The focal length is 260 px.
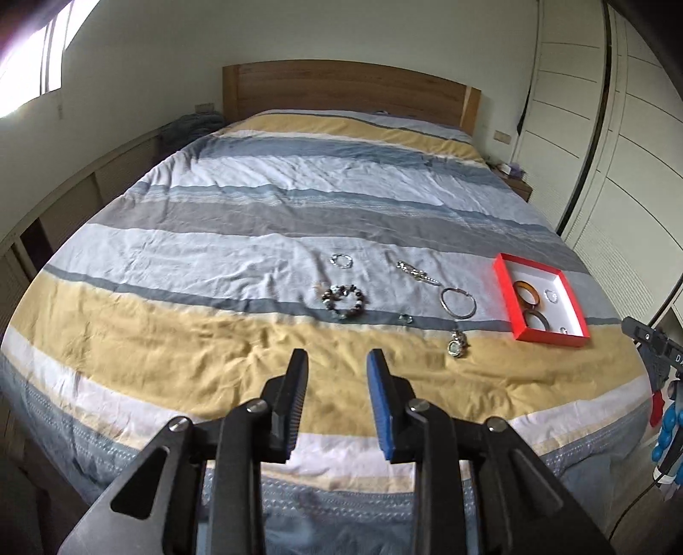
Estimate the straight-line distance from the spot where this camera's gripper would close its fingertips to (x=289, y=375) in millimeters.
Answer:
39

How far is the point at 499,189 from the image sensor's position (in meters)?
0.962

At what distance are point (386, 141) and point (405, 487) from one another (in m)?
1.467

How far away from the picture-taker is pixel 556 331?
39.7 centimetres

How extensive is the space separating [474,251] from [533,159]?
1.757 metres

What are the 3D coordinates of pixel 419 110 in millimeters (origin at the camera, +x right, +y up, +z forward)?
(579, 1252, 1487)

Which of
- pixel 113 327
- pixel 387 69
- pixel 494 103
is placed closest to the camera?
pixel 113 327

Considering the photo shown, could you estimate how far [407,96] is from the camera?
1.423 metres

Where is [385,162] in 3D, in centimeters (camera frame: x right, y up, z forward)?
(19.3, 50.6, 96.9)

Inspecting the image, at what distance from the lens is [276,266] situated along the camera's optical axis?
45.1cm

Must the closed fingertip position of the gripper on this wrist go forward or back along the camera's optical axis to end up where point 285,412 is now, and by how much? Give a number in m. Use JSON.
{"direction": "back", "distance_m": 0.055}

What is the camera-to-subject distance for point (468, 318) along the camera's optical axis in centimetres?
41.4

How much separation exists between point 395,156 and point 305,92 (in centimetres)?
96.2

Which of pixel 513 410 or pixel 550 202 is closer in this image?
pixel 513 410

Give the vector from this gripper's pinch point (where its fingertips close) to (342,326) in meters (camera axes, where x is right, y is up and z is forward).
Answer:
(0.006, -0.022, 0.247)

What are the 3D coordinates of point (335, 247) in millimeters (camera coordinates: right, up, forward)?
(-5, 78, 507)

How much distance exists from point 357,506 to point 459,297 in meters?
0.380

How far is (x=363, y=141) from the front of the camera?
1199 mm

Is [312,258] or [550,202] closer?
[312,258]

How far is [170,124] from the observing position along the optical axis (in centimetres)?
136.8

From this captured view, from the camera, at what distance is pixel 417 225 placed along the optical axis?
0.611m

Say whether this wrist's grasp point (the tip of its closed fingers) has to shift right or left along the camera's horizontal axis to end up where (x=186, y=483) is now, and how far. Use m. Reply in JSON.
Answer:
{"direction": "left", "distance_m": 0.041}

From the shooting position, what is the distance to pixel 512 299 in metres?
0.411

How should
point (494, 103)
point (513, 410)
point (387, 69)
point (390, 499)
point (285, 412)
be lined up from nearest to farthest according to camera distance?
point (285, 412)
point (390, 499)
point (513, 410)
point (387, 69)
point (494, 103)

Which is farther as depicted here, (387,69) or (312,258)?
(387,69)

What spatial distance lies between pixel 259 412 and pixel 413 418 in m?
0.049

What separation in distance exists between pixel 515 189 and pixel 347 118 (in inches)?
51.98
